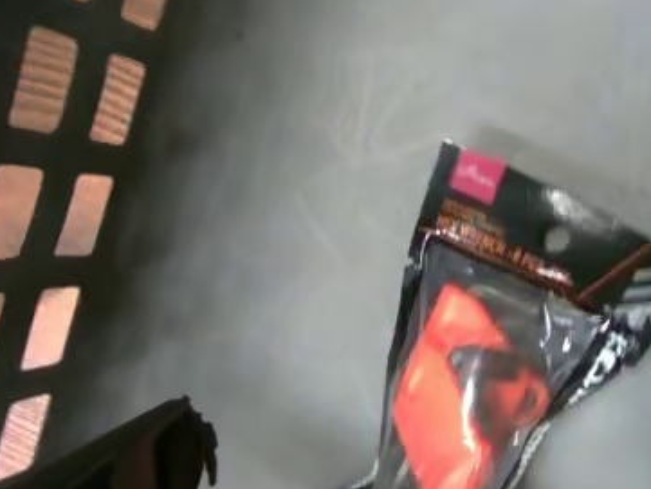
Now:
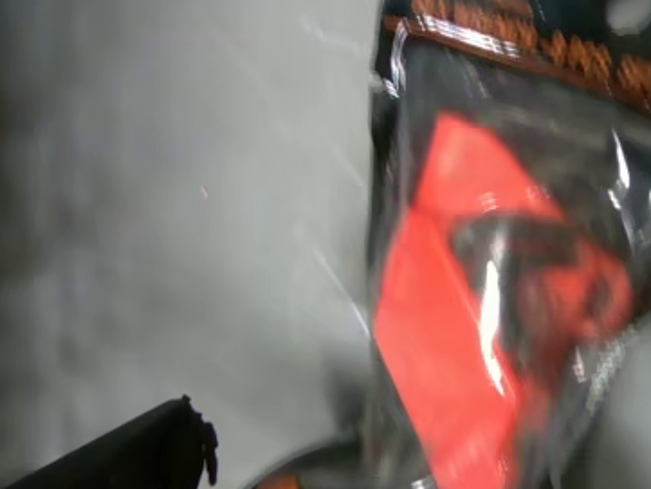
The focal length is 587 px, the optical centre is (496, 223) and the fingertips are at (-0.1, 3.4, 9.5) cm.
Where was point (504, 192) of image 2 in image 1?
[480, 333]
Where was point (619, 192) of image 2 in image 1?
[544, 339]
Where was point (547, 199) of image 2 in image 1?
[504, 340]
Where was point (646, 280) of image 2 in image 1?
[556, 391]
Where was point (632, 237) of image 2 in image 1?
[550, 366]
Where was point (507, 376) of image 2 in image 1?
[475, 442]
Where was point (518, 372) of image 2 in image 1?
[481, 440]
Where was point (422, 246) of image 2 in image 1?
[429, 360]
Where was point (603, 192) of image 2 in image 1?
[535, 339]
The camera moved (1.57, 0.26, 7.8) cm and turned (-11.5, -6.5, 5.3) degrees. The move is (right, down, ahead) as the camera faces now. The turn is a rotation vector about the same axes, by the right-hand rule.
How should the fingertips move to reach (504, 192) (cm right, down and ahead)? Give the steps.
Same point in image 1: (480, 333)
Lens distortion: small
With the camera's turn undone = (480, 333) rotated by (11.5, 6.5, -5.3) degrees = (551, 212)
Shift in x = 551 − 504 = 47 px
Pixels from centre = 551 − 496 = 55 px
Depth = (focal length × move right − pixels from centre × move ahead) / shift = (587 × 1.57 − 55 × 7.8) / 47 = (921.59 − 429) / 47 = 492.59 / 47 = 10.5 cm
Right of the camera = (x − centre x) × depth / focal length = (504 − 496) × 10.5 / 587 = 0.1 cm
Down from the camera = (y − centre y) × depth / focal length = (192 − 223) × 10.5 / 587 = -0.6 cm
Offset = (right, down, depth) − fingertips = (0.1, -0.6, 10.5) − (-0.1, 3.4, 9.5) = (0.2, -4.0, 1.0) cm
If I closed now, would that point be between the fingertips? no
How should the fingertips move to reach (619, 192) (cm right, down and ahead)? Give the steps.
Same point in image 1: (544, 339)
Lens distortion: small
With the camera's turn undone = (544, 339) rotated by (11.5, 6.5, -5.3) degrees = (616, 213)
Shift in y = 213 − 192 = 21 px
Pixels from centre = 213 − 223 = -10 px
Depth = (focal length × move down − pixels from centre × move ahead) / shift = (587 × 0.26 − (-10) × 7.8) / 21 = (152.62 − (-78)) / 21 = 230.62 / 21 = 11.0 cm
Right of the camera = (x − centre x) × depth / focal length = (619 − 496) × 11.0 / 587 = 2.3 cm
Down from the camera = (y − centre y) × depth / focal length = (192 − 223) × 11.0 / 587 = -0.6 cm
Offset = (right, down, depth) − fingertips = (2.3, -0.6, 11.0) − (-0.1, 3.4, 9.5) = (2.4, -4.0, 1.5) cm
If I closed now, would that point be between the fingertips? no
